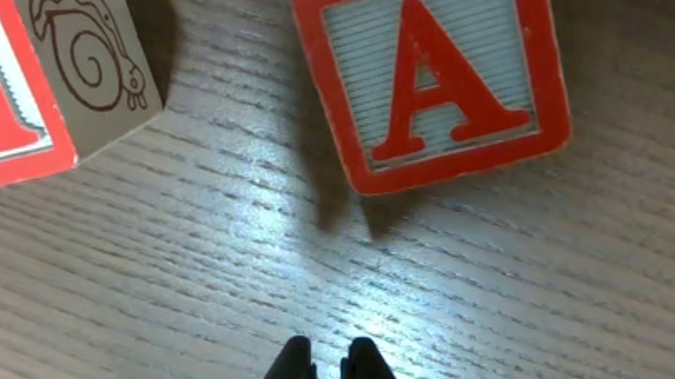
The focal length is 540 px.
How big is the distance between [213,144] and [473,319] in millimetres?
66

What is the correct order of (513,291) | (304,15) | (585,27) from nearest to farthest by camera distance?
(304,15), (585,27), (513,291)

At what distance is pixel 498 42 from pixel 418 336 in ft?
0.24

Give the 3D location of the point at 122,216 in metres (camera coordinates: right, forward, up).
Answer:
(-0.048, 0.120, -0.006)

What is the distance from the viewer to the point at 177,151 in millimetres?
112

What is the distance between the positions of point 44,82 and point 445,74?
2.23 inches

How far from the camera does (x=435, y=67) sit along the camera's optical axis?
0.223 ft

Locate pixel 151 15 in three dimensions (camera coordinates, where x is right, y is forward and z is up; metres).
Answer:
(-0.035, 0.101, 0.033)

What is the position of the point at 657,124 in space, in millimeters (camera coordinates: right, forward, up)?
(57, 96, 12)

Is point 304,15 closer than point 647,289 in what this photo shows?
Yes

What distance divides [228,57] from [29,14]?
0.04 metres

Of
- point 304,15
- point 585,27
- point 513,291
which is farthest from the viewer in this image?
point 513,291

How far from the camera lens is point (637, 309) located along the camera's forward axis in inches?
4.36

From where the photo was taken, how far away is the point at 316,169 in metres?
0.11

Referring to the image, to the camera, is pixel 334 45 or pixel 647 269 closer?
pixel 334 45

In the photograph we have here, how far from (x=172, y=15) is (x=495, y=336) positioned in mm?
93

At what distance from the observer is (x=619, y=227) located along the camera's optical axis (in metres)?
0.10

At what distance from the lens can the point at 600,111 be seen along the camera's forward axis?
9.7cm

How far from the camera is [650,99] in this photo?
0.10 meters

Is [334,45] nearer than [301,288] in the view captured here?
Yes

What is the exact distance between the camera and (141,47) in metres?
0.10

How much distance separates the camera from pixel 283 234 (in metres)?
0.12
